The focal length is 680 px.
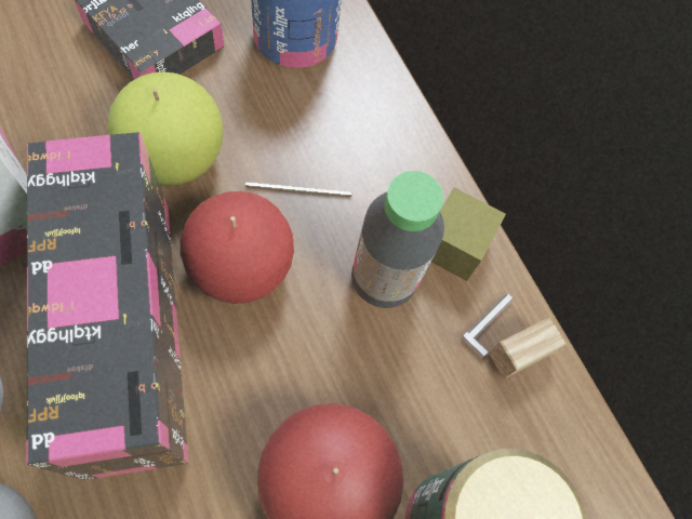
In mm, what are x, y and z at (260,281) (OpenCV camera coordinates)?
(-52, 13, 417)

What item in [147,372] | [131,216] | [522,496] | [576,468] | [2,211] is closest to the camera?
[522,496]

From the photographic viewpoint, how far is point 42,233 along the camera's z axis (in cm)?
36.2

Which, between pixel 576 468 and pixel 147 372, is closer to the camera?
pixel 147 372

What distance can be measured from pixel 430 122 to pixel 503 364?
0.195m

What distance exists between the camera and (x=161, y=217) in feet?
1.438

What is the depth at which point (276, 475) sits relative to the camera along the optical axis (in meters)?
0.360

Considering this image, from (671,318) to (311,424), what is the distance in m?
0.693

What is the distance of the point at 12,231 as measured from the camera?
0.432 meters

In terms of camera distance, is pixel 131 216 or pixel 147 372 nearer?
pixel 147 372

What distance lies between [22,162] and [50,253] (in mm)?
163

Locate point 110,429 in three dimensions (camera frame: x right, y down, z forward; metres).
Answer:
(-0.113, 0.082, 0.328)

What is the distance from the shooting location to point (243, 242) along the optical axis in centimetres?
40.7

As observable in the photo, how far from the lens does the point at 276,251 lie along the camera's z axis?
16.42 inches

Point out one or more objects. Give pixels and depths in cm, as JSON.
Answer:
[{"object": "cube", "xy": [465, 233], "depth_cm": 45.0}, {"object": "bottle", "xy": [398, 240], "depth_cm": 37.8}, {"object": "block", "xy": [527, 347], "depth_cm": 43.4}]

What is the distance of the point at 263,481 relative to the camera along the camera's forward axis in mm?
368

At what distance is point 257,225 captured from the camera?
41.2cm

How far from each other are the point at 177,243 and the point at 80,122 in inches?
4.85
